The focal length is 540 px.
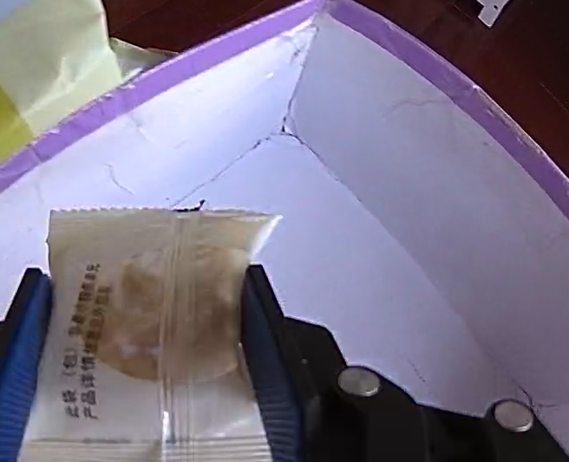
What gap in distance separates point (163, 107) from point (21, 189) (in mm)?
64

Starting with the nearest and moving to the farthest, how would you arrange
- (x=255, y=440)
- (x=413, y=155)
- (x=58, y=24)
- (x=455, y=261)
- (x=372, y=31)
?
(x=255, y=440) < (x=58, y=24) < (x=372, y=31) < (x=413, y=155) < (x=455, y=261)

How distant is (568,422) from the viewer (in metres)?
0.244

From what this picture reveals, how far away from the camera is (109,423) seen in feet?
0.325

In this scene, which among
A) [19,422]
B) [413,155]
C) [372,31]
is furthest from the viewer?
[413,155]

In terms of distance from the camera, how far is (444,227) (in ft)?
0.896

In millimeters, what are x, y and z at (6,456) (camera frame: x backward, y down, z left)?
(-71, 37, 41)

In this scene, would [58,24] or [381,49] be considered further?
[381,49]

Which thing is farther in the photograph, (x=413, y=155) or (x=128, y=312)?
(x=413, y=155)

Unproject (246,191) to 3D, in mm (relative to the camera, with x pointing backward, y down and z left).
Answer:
(-298, -22, 21)

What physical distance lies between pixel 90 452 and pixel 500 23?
1.187 metres

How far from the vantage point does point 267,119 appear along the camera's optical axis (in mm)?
287

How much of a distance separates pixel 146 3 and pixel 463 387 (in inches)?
34.71

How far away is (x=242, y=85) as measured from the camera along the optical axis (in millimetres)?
230

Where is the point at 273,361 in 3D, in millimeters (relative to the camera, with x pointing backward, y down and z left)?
(-95, 23, 1)

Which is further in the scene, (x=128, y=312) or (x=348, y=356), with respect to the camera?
(x=348, y=356)

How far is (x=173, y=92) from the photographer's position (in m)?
0.197

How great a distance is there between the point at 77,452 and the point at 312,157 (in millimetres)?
241

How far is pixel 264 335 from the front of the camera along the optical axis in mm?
102

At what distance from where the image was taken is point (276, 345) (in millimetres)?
96

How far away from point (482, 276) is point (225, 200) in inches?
5.78

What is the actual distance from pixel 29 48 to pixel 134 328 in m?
0.104

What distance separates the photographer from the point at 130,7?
89.6cm
